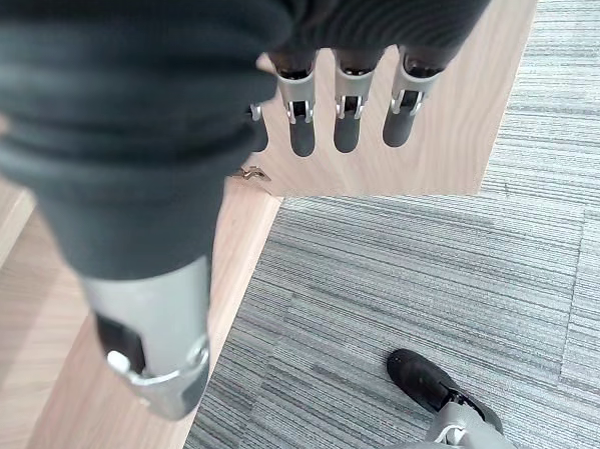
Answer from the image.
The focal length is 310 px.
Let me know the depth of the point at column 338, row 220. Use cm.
70.3 cm
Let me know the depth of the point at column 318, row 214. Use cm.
72.3 cm
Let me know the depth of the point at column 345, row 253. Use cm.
66.4 cm
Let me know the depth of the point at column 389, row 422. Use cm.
52.5 cm
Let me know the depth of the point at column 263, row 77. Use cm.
6.1 cm
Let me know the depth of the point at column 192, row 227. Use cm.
6.4 cm
